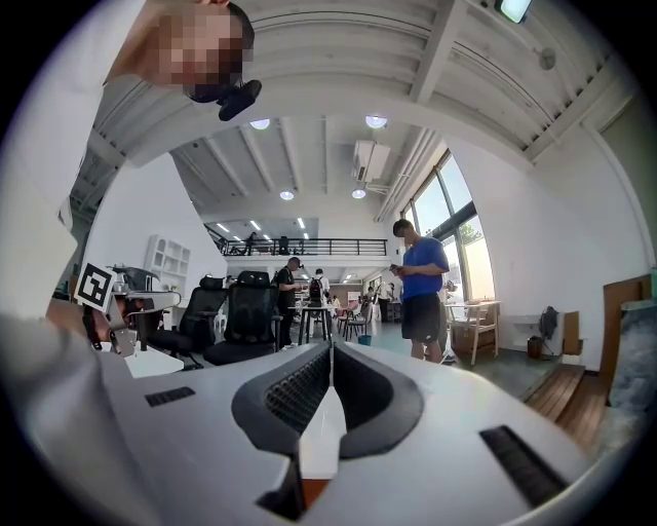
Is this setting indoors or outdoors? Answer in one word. Indoors
Who's closer to the camera, point column 233, row 313 or point column 390, row 340? point column 233, row 313
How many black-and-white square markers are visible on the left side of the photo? There is one black-and-white square marker.
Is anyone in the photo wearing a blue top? Yes, one person is.
What distance is the person at column 419, row 288 from the camera at? [cm] Digits only. 121
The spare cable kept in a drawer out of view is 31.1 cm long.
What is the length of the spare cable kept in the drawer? 31.1 cm
